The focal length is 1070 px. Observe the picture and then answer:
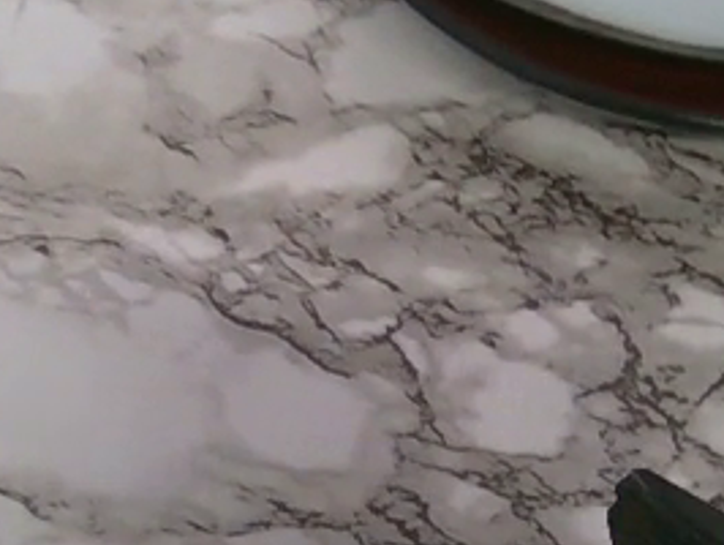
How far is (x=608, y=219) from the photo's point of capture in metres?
0.238

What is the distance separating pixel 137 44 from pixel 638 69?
4.82 inches

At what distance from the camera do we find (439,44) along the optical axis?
26.8 cm

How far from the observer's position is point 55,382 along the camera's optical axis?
218 millimetres

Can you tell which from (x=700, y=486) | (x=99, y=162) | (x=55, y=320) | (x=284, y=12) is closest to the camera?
(x=700, y=486)

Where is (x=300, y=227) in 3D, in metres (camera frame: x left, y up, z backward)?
(0.014, 0.010, -0.239)

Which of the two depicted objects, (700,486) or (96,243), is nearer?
(700,486)

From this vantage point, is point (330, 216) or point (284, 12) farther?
point (284, 12)

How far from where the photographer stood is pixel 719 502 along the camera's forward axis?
0.661 ft

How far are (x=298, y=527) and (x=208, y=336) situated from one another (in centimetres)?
4.7

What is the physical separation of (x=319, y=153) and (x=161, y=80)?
0.046 metres

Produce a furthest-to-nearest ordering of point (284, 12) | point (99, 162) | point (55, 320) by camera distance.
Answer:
point (284, 12)
point (99, 162)
point (55, 320)

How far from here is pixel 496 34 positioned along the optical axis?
0.760 feet

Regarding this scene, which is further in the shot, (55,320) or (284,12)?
(284,12)

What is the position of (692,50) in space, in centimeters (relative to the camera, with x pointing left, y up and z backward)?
(-6.8, 4.6, -22.9)

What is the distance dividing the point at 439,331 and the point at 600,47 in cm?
6.8

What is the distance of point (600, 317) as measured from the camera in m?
0.224

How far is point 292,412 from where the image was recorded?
0.213 metres

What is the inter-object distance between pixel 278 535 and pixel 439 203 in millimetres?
84

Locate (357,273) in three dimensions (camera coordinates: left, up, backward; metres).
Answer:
(0.001, -0.001, -0.231)

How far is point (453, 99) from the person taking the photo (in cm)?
25.8

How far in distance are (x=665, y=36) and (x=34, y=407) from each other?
15.4 cm

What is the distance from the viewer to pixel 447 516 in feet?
0.659
